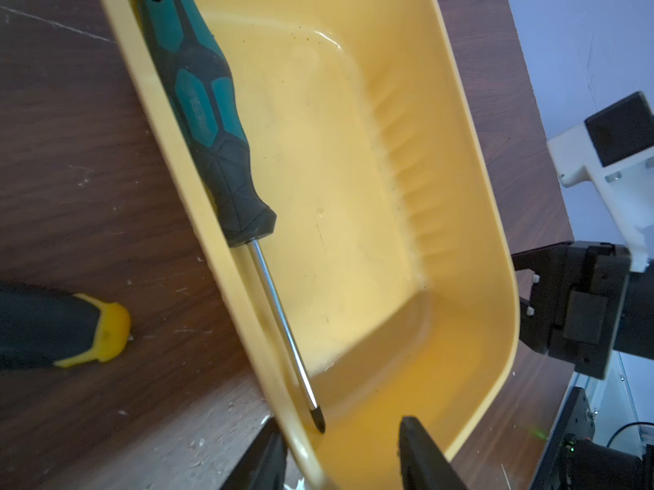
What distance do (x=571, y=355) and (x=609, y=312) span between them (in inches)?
1.25

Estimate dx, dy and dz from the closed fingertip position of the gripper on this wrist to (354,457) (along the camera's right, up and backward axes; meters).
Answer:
(0.008, -0.035, -0.029)

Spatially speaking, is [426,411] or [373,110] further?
[373,110]

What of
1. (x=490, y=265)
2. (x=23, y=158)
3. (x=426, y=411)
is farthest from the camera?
(x=490, y=265)

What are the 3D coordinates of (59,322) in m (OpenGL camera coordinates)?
(-0.085, -0.023, -0.090)

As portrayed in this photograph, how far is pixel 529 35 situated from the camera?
0.41 meters

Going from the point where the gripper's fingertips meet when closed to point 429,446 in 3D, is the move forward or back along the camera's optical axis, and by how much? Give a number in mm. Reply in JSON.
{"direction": "back", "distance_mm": 20}

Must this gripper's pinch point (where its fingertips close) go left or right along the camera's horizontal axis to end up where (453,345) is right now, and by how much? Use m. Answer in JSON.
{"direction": "right", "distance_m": 0.080}

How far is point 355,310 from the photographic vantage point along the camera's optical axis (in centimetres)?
17.7

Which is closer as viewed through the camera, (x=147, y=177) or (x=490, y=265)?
(x=147, y=177)

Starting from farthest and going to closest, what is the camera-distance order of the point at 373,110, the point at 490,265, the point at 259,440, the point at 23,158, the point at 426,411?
1. the point at 373,110
2. the point at 490,265
3. the point at 426,411
4. the point at 23,158
5. the point at 259,440

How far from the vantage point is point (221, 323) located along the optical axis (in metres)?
0.14

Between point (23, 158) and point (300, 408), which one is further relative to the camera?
point (300, 408)

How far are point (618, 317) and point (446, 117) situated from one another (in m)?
0.14

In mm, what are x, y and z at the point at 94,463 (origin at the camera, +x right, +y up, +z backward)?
(-90, -79, -105)

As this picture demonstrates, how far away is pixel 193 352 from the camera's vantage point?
0.13m

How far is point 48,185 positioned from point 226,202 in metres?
0.07

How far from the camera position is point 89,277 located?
0.376ft

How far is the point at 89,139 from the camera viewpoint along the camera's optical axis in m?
0.12

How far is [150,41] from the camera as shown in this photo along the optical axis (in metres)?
0.12

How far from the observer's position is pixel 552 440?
29.4cm

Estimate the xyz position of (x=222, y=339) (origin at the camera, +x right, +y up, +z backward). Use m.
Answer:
(-0.051, -0.044, -0.135)

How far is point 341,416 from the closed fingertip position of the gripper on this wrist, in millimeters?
72

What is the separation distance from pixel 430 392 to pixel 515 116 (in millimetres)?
373

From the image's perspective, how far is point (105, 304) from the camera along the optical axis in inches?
3.97

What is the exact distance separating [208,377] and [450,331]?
0.15 meters

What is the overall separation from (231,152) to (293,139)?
0.06 meters
